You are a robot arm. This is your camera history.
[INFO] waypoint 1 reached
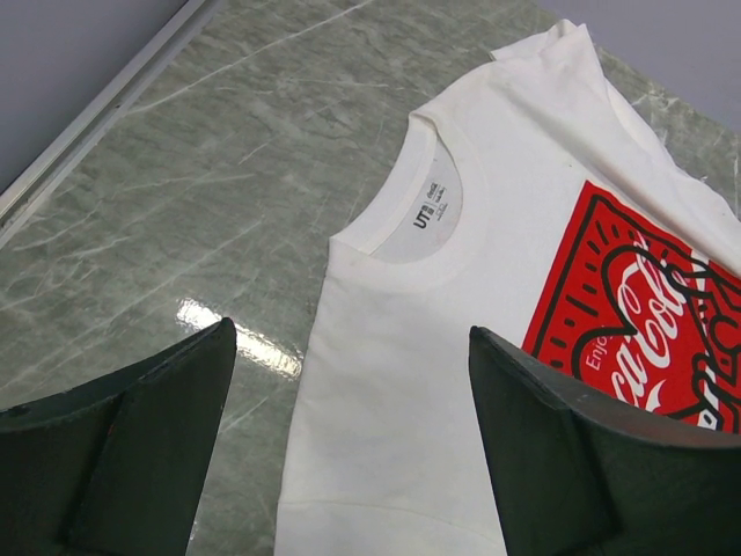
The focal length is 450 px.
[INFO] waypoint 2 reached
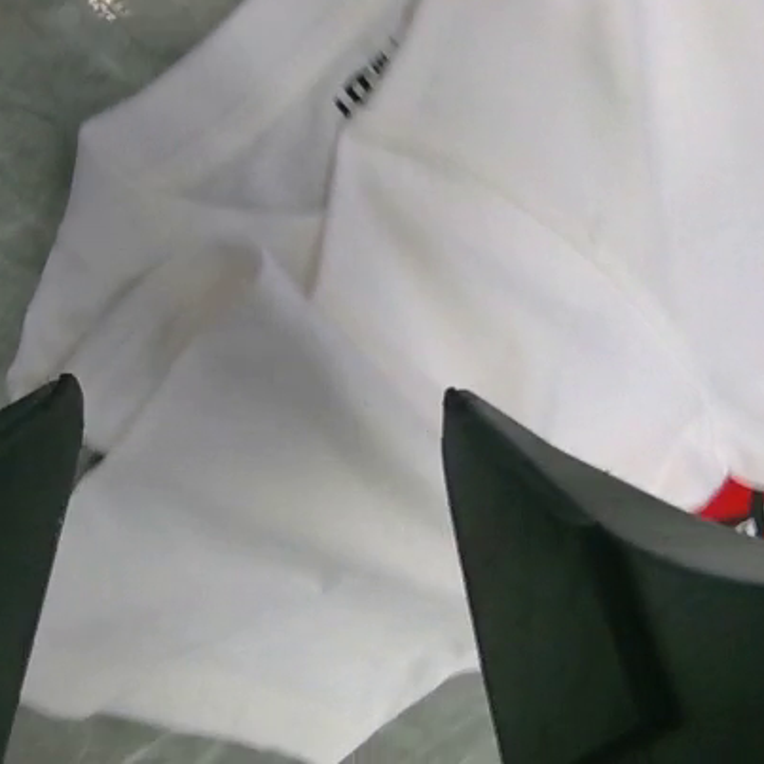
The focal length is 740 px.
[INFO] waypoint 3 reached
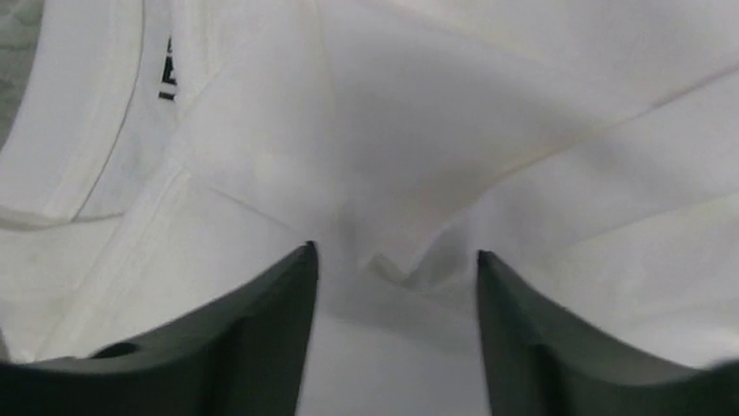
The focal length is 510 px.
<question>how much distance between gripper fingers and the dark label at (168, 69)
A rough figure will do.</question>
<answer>Approx. 97mm.</answer>
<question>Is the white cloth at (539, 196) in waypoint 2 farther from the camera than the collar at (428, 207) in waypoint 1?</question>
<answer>Nope.</answer>
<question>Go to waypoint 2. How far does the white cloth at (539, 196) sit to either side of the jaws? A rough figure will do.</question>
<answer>Right 91mm.</answer>
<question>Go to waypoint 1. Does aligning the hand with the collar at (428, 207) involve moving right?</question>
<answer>Yep.</answer>
